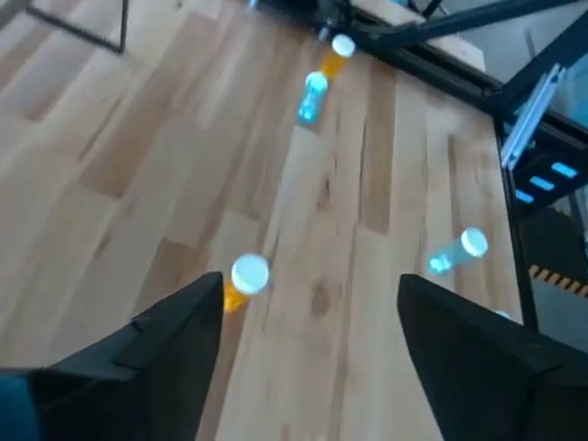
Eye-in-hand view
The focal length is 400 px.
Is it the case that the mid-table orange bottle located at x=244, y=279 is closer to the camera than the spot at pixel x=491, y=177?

Yep

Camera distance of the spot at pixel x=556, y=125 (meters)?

About 0.672 meters from the camera.

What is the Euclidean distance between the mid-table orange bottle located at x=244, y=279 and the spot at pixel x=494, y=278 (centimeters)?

That's roughly 33.7 centimeters.

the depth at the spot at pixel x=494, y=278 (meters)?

The camera is 0.477 meters from the spot at pixel x=494, y=278.

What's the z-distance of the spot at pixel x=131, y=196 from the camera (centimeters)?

Estimated at 34.4 centimeters.

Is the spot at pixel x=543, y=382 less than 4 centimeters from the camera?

Nope

